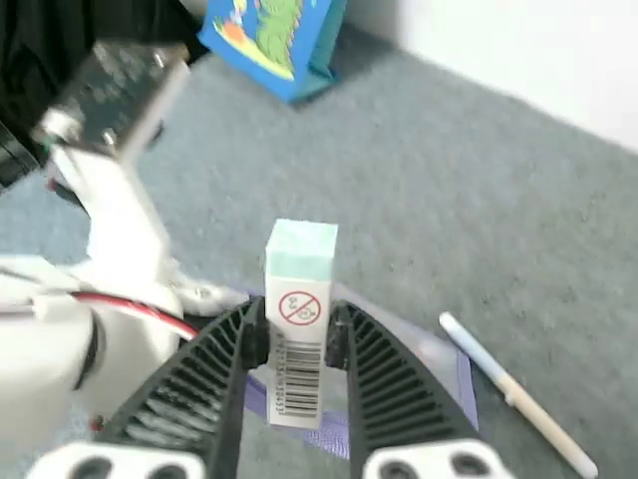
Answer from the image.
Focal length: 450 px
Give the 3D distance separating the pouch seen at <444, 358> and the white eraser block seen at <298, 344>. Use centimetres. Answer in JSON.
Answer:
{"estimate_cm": 25.2}
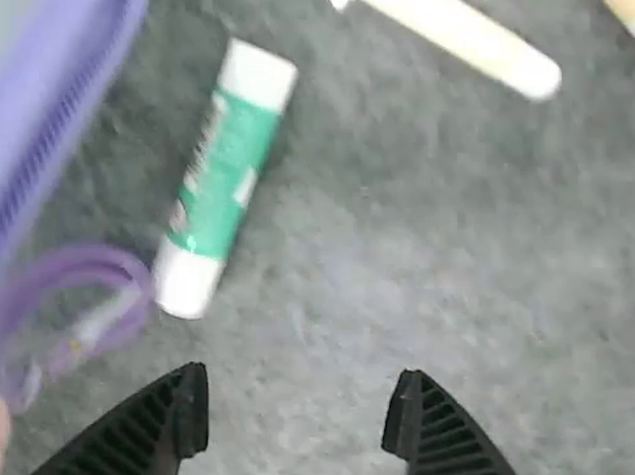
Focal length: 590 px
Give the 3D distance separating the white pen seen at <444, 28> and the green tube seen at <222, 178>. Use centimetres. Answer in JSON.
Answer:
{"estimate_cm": 7.4}
